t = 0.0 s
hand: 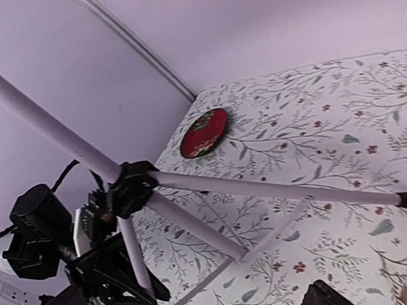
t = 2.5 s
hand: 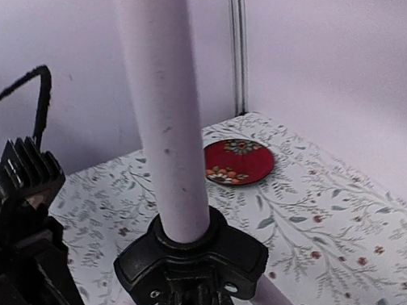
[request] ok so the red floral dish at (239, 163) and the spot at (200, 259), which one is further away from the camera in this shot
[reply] red floral dish at (239, 163)
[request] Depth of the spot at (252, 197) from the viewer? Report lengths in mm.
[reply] 479
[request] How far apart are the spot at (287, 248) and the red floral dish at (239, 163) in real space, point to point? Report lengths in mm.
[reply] 220
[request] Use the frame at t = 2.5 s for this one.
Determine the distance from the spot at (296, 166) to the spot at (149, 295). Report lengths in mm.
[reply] 497
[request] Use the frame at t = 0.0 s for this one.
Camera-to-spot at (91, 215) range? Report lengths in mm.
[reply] 244
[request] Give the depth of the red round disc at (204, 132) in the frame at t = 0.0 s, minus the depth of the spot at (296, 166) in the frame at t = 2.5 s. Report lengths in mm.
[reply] 167
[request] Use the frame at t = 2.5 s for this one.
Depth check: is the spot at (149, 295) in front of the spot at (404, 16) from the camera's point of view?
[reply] Yes
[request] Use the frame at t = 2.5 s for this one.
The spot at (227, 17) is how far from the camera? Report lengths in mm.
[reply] 666
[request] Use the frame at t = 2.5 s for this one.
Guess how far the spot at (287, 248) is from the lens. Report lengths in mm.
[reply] 380
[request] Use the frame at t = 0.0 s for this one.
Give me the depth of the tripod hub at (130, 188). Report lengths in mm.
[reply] 231
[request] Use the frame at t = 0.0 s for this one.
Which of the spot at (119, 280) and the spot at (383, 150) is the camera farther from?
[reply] spot at (383, 150)
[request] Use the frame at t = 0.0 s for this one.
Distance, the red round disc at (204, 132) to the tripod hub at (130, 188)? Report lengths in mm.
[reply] 490
